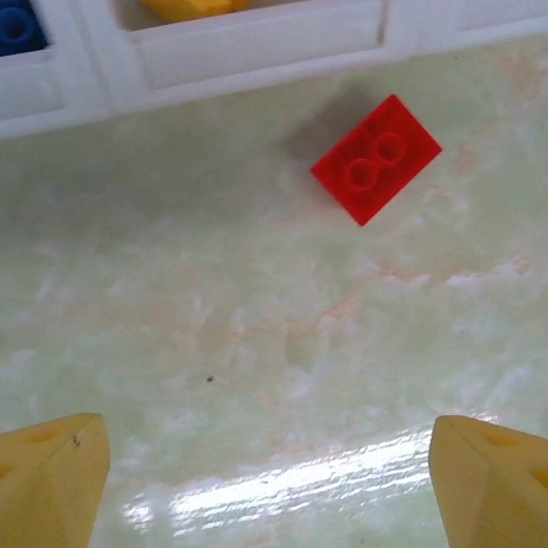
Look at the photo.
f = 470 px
Compute the real length of the red brick. Reply in plain English.
The longest measurement of the red brick is around 48 millimeters.
Give me the width of the red brick, please. Reply in plain English.
To fit around the red brick, the fingers should spread 31 millimeters.
Find the real distance, not the image one, between the red brick seen at x=376, y=159 and the tray seen at x=240, y=50. Reply in plain English.
The 3D distance between the red brick and the tray comes to 70 millimeters.
